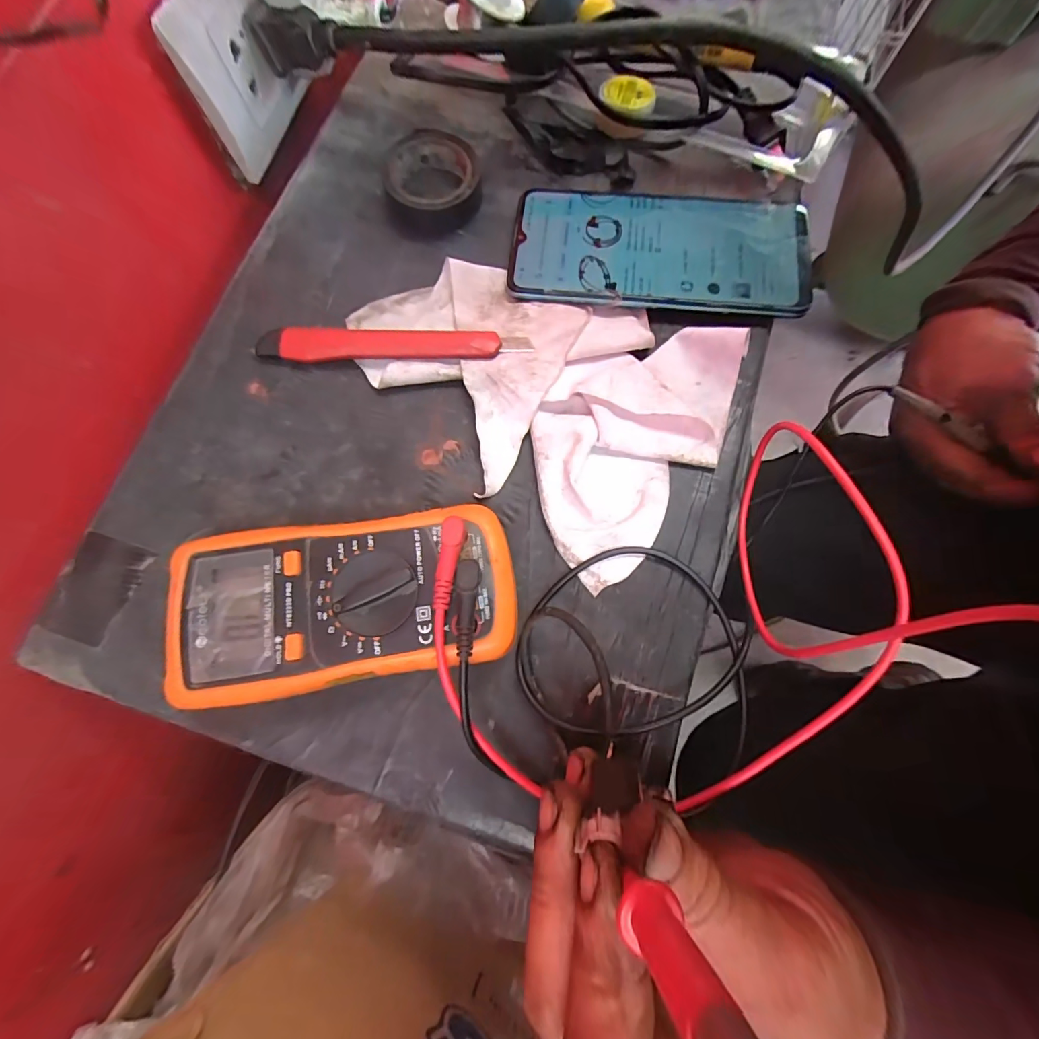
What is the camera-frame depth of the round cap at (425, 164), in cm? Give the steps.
Opposite edges: (383, 171), (480, 172)
Real size across the line of sight ≈ 5.6 cm
Apparent size = √((480 − 383)² + (172 − 171)²) = 97 px
Focal length ≈ 460 px
Depth = focal length × real size ÷ apparent size = 460 × 5.6 ÷ 97 = 26.6 cm
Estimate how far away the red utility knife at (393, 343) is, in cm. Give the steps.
Opposite edges: (254, 346), (534, 346)
Real size across the line of sight ≈ 14.8 cm
Apparent size = 534 − 254 = 280 px
Depth = focal length × real size ÷ apparent size = 460 × 14.8 ÷ 280 = 24.3 cm
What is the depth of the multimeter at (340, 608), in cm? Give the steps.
Opposite edges: (164, 630), (516, 579)
Real size across the line of sight ≈ 15.4 cm
Apparent size = √((516 − 164)² + (630 − 579)²) = 356 px
Depth = focal length × real size ÷ apparent size = 460 × 15.4 ÷ 356 = 19.9 cm
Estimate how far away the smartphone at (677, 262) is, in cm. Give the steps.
Opposite edges: (511, 246), (812, 264)
Real size across the line of sight ≈ 16.6 cm
Apparent size = √((812 − 511)² + (264 − 246)²) = 302 px
Depth = focal length × real size ÷ apparent size = 460 × 16.6 ÷ 302 = 25.3 cm
